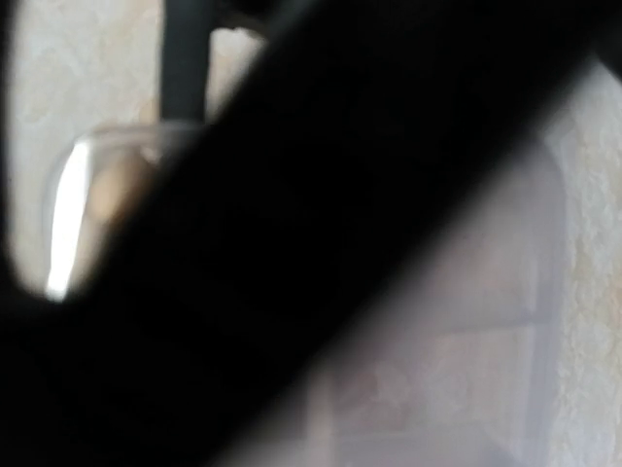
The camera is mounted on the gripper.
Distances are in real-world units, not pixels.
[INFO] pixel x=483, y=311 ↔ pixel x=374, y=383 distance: 93 mm
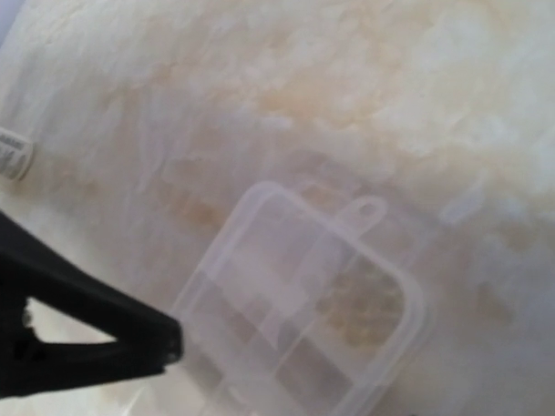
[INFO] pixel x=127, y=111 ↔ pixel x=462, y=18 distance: 180 mm
